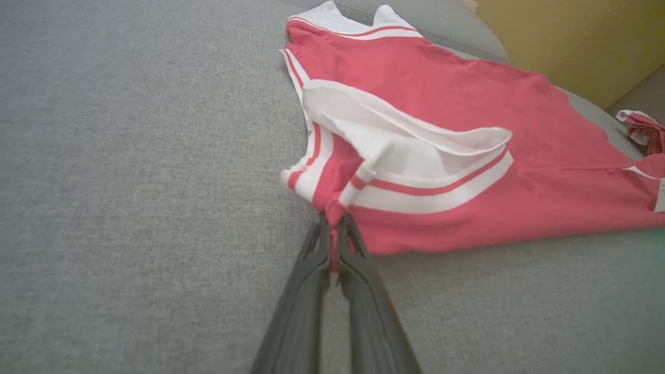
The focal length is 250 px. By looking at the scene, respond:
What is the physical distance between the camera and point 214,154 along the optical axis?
140 millimetres

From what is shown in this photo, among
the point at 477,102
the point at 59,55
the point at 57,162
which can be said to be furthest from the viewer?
the point at 477,102

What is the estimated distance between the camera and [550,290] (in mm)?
163

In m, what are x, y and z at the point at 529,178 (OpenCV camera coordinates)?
(0.151, -0.014, 0.190)

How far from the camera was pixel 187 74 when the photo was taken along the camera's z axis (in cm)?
16.9

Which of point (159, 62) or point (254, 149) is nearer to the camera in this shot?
point (254, 149)

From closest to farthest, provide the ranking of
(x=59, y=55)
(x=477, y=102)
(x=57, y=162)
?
(x=57, y=162) → (x=59, y=55) → (x=477, y=102)

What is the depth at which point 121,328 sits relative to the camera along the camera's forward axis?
0.09 meters

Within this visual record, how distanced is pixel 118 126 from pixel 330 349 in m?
0.16

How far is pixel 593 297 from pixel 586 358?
0.150 ft

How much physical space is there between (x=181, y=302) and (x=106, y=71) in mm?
155

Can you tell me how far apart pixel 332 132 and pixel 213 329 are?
0.361 feet

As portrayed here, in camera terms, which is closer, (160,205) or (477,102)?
(160,205)

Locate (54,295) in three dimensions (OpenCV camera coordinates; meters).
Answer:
(-0.107, 0.038, 0.091)

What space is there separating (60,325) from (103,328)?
0.049 ft

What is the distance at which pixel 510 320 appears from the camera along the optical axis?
0.14 meters

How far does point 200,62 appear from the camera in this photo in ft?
0.59

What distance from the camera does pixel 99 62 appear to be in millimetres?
156

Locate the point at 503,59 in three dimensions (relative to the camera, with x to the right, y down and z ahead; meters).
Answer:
(0.440, -0.353, 0.632)

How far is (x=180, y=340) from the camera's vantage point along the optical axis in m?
0.10

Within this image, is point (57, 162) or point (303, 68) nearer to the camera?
point (57, 162)

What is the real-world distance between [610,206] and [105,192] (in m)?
0.35

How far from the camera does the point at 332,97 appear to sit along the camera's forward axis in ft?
0.48
